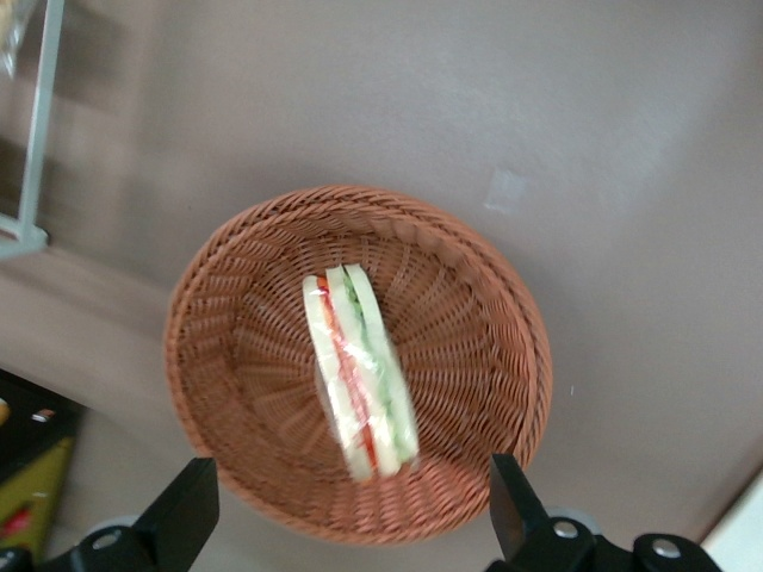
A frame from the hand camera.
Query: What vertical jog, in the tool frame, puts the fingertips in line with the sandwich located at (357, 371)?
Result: down 0.023 m
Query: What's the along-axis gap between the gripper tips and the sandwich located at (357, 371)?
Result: 0.141 m
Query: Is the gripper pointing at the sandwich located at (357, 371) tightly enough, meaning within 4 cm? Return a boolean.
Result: true
